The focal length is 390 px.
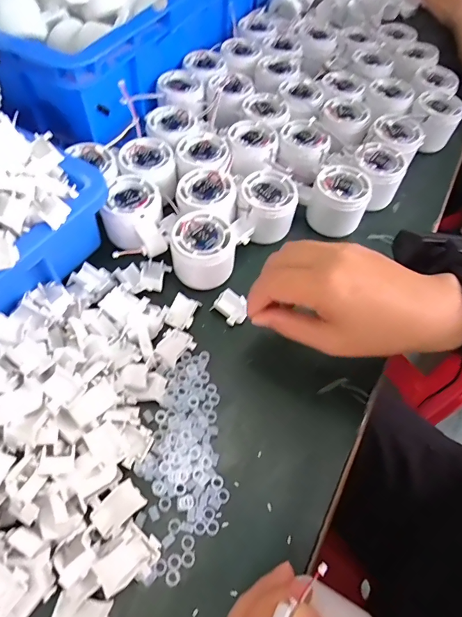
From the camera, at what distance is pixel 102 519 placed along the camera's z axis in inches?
10.45

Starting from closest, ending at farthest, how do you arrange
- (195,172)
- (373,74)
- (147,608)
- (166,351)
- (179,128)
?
1. (147,608)
2. (166,351)
3. (195,172)
4. (179,128)
5. (373,74)

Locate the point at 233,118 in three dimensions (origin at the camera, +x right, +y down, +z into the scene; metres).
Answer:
(0.003, -0.226, 0.464)

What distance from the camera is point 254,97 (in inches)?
18.69

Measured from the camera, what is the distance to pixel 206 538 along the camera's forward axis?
0.267 m

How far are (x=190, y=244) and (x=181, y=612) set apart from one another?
267 mm

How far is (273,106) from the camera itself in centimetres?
46.4

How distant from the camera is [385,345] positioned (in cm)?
26.1

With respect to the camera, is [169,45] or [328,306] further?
[169,45]

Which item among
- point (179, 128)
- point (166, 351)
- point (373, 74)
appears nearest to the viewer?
point (166, 351)

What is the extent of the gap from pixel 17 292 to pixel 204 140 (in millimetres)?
248

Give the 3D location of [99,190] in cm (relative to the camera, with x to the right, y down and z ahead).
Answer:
(-11.3, -10.1, 33.3)

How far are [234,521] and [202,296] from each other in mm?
191

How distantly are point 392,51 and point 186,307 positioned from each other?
495 mm

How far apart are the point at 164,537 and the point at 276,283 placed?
190 millimetres

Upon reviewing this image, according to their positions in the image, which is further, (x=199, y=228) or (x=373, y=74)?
(x=373, y=74)

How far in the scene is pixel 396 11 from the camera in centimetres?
70.4

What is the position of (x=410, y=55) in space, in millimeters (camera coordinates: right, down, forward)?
(253, -357, 549)

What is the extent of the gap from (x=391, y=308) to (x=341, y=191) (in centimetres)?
18.6

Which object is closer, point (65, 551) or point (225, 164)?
point (65, 551)

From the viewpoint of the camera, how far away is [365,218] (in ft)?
1.440

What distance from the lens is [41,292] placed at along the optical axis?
13.24 inches

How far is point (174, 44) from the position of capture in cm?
47.5
